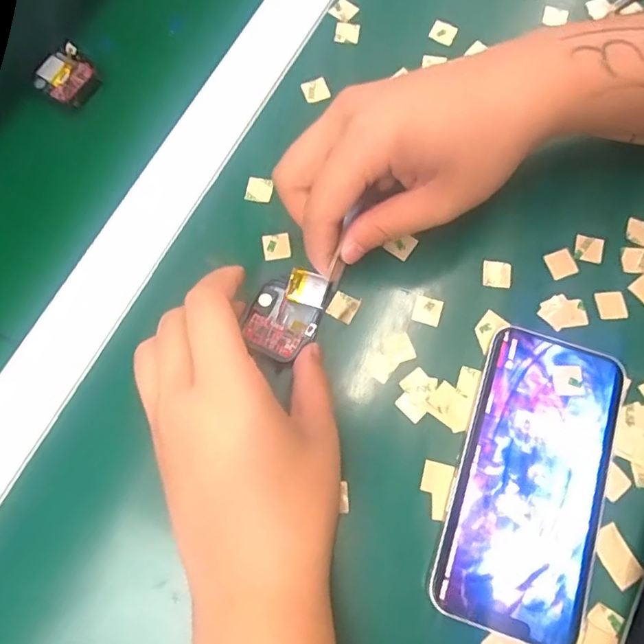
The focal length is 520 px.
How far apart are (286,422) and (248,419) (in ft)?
0.06

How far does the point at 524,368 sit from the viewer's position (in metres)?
0.27

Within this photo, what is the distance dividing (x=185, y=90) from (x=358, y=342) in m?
1.10

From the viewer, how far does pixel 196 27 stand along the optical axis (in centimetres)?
109.1

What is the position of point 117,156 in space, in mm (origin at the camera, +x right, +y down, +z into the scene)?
(-474, -382, 1213)

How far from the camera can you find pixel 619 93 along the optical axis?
9.29 inches

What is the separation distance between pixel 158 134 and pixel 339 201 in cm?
113.8

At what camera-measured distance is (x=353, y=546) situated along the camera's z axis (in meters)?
0.25

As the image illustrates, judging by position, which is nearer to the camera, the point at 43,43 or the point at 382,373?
the point at 382,373

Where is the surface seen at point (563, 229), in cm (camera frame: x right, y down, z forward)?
(14.0, -5.4, 30.4)

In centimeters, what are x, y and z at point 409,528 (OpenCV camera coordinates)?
(4.3, 10.2, 25.9)

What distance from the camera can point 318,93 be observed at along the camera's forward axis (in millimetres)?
331

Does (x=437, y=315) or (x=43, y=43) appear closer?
(x=437, y=315)

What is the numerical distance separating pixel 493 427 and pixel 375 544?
83mm

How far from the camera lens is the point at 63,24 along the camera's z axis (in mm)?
1030

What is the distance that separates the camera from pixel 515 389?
27.1cm

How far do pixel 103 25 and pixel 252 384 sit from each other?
1121 mm

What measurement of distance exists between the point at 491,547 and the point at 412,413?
7.3cm

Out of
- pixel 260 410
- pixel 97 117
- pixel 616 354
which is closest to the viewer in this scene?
pixel 260 410

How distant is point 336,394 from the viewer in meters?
0.28

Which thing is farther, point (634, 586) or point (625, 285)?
point (625, 285)

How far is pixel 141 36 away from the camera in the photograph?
3.550 ft

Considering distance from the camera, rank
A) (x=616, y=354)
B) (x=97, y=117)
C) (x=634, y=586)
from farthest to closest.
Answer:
1. (x=97, y=117)
2. (x=616, y=354)
3. (x=634, y=586)
